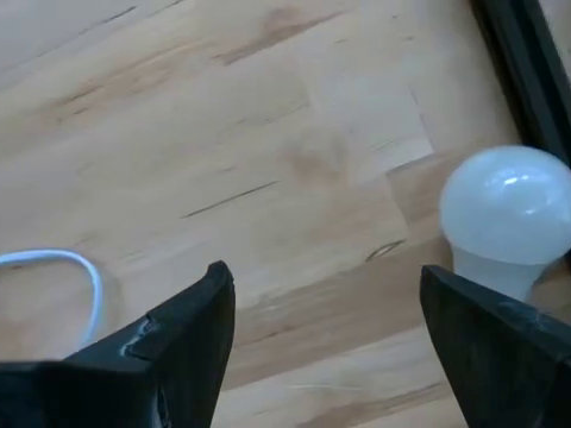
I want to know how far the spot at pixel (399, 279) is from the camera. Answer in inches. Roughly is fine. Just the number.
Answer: 9
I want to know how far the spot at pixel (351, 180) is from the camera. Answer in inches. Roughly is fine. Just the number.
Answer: 9
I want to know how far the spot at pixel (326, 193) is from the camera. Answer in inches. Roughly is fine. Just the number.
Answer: 9
